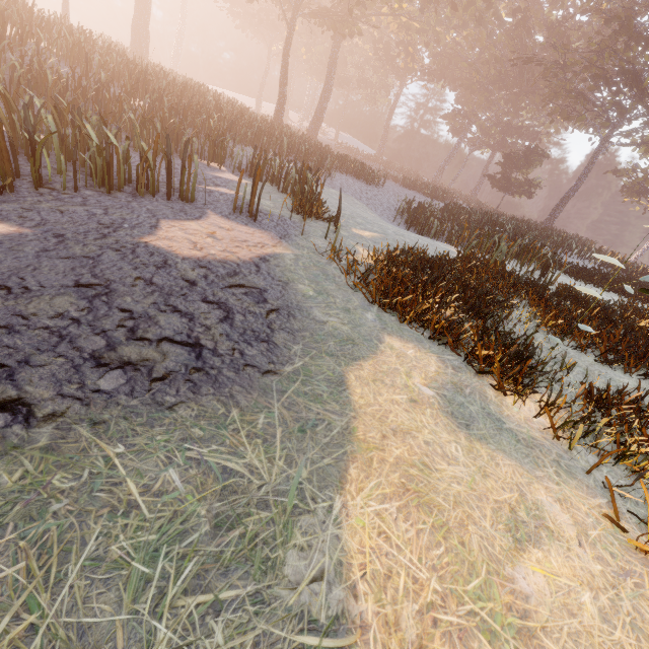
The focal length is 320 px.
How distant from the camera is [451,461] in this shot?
2736 mm

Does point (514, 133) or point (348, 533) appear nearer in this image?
point (348, 533)

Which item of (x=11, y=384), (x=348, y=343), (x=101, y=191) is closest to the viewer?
(x=11, y=384)

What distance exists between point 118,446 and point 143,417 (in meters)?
0.26

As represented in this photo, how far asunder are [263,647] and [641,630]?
2.35 m

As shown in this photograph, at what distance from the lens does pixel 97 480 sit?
1.81 m

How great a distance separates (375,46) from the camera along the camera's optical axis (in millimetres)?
45000

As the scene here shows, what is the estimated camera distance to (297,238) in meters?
6.97

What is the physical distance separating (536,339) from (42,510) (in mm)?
6990

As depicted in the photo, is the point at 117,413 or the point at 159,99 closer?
the point at 117,413

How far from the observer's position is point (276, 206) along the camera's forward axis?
29.8 ft

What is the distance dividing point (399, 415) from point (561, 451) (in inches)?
73.5

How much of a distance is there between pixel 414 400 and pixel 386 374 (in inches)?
15.8

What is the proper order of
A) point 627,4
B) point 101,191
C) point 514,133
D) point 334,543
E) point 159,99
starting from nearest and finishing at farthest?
point 334,543, point 101,191, point 159,99, point 627,4, point 514,133

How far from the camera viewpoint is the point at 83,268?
11.8 feet

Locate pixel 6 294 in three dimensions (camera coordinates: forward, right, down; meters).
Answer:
(2.89, -2.83, -0.27)

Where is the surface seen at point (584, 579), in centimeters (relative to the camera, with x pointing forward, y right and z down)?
(218, 175, 172)

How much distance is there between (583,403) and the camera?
161 inches

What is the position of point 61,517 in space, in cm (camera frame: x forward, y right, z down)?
(162, -131, 97)

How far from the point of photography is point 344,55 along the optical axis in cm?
4962

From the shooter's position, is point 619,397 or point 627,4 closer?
point 619,397

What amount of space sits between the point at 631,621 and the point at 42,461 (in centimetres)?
368

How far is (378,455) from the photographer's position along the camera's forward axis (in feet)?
8.37
